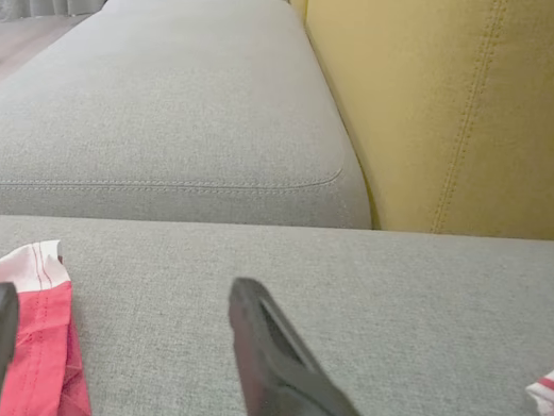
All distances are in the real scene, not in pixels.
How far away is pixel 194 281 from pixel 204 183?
238 millimetres

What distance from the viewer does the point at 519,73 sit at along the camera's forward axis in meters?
0.460

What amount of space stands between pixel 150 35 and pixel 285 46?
239 millimetres

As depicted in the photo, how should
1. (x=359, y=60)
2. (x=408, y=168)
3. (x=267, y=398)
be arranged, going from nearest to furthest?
(x=267, y=398) → (x=408, y=168) → (x=359, y=60)

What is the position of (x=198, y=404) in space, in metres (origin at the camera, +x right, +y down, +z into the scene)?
(-0.033, 0.088, 0.229)

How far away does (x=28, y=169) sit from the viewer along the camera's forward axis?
1.762 feet

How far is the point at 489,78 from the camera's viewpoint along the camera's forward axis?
1.539 feet

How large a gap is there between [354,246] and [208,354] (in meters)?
0.159

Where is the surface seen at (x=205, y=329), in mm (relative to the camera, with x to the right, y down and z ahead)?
(-36, 64, 275)

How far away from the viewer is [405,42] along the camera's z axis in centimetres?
57.6

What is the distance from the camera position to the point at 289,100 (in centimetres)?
71.5

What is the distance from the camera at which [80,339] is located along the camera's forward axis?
25.6 centimetres

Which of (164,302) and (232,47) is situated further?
(232,47)

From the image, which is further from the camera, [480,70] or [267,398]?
[480,70]

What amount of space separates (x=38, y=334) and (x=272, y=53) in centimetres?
74.8

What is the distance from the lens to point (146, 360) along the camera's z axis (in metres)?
0.249

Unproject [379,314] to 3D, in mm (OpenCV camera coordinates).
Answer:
(53, 58, 306)

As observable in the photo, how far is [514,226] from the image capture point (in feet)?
1.685

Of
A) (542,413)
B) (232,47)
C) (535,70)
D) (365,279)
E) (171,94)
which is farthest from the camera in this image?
(232,47)

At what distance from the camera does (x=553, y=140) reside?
18.78 inches

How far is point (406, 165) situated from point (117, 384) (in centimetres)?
40.3

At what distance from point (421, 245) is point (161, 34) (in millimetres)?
736

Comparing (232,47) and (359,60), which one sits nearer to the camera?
(359,60)
